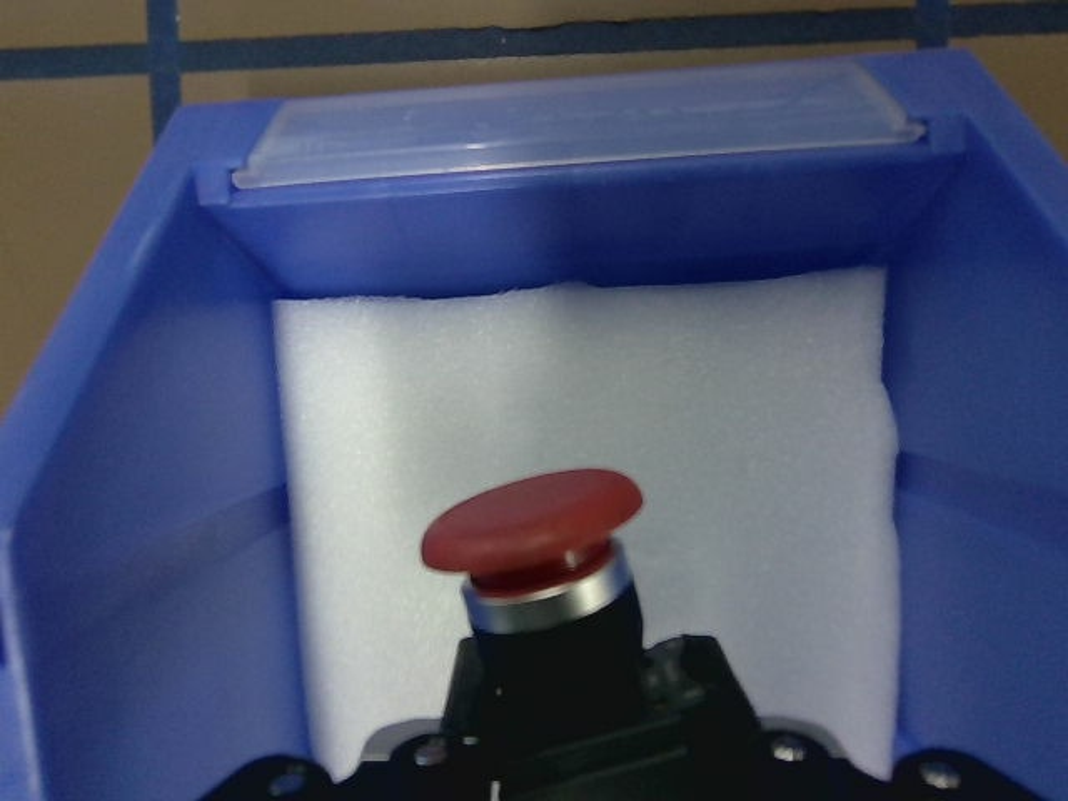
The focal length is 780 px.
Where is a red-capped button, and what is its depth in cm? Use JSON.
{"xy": [536, 533], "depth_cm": 14.0}
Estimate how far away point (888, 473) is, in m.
0.22
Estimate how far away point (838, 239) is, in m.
0.21
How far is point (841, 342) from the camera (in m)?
0.22
